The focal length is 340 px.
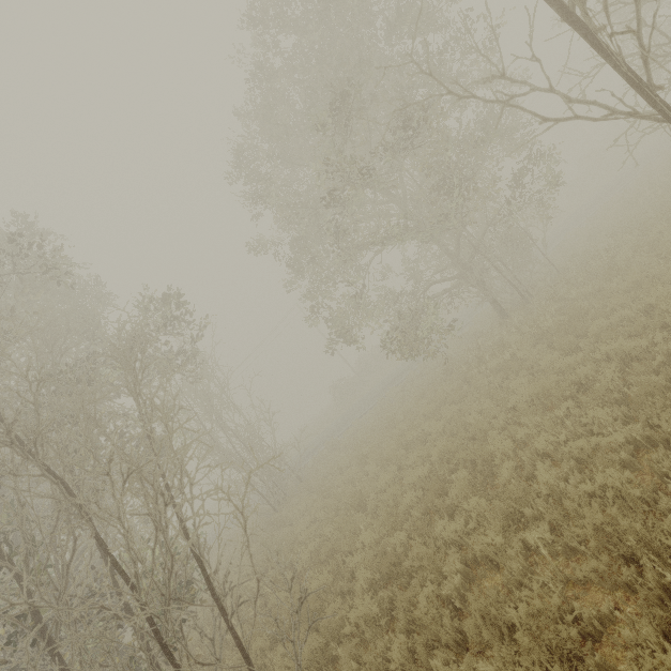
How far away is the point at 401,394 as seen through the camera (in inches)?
722

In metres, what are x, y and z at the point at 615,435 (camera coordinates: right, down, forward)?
(4.40, 1.57, 5.36)

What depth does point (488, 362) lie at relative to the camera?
1167cm

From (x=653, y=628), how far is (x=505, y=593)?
2.06 m

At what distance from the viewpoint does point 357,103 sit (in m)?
12.7

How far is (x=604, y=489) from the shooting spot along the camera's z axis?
14.7ft

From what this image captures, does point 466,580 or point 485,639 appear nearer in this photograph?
point 485,639

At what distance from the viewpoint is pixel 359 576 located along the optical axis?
22.4 feet

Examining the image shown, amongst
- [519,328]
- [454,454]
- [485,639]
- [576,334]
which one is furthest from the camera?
[519,328]

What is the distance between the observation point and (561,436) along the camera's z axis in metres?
6.10

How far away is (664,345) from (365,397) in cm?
2236

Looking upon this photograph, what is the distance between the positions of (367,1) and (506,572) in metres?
16.7

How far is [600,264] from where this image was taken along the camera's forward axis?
39.8 ft

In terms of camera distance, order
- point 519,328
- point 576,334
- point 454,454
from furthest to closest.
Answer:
1. point 519,328
2. point 576,334
3. point 454,454

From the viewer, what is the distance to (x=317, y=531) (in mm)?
11463

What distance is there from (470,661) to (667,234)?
39.1 ft

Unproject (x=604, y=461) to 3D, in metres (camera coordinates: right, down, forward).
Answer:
(3.62, 1.70, 4.61)

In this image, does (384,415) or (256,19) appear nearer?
(256,19)

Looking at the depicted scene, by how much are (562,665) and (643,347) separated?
575 centimetres

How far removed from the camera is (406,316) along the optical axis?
1593cm

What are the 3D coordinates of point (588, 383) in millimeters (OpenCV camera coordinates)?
(5395, 1034, 7295)

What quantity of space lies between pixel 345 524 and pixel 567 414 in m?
6.41

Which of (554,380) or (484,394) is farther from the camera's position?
(484,394)
